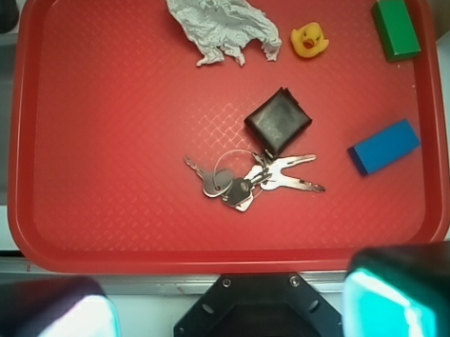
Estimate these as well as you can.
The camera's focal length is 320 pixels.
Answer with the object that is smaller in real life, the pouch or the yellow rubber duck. yellow rubber duck
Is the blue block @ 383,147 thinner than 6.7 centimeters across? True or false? true
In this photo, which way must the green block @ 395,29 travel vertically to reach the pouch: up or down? down
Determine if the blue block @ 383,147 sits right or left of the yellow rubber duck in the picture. right
